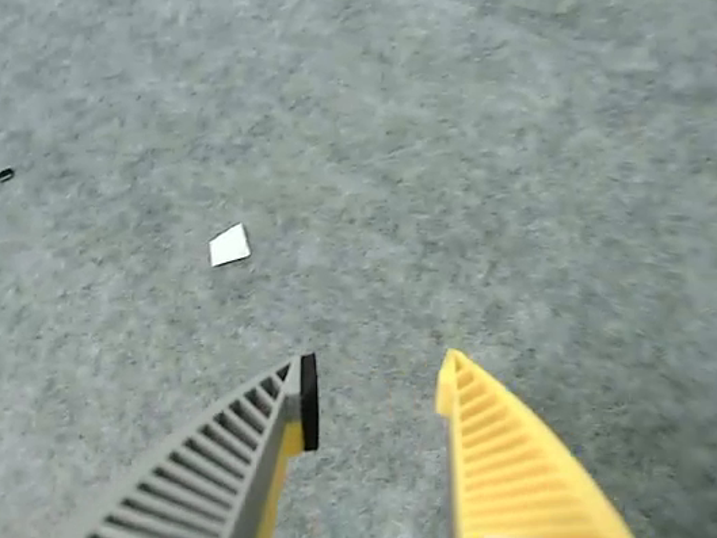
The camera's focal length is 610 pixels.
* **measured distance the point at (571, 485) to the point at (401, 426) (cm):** 11.0
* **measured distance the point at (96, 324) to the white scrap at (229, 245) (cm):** 5.7
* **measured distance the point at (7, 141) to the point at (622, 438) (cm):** 25.2
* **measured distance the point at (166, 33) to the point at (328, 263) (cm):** 12.1
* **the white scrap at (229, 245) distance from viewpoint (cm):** 22.0
